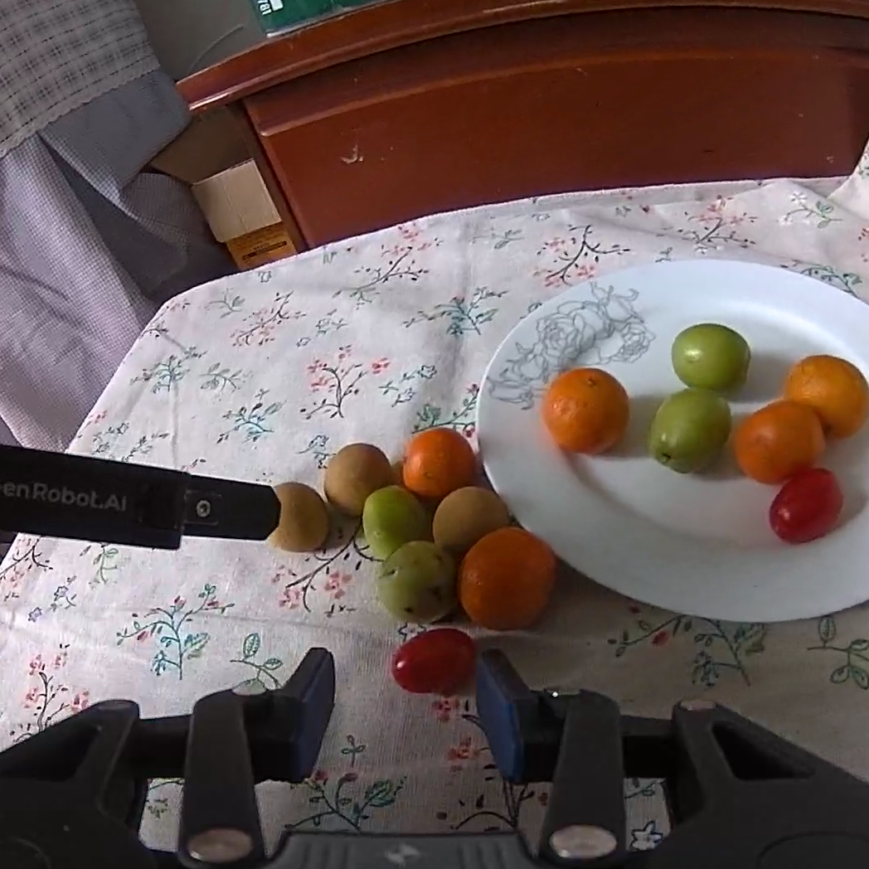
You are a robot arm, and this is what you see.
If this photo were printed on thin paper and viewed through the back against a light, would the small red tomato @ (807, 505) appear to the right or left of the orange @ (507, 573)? Left
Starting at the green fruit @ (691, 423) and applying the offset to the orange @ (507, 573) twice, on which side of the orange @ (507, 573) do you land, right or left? Left
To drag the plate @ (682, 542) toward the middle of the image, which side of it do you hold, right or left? Left
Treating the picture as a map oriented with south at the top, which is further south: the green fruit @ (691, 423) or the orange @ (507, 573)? The green fruit
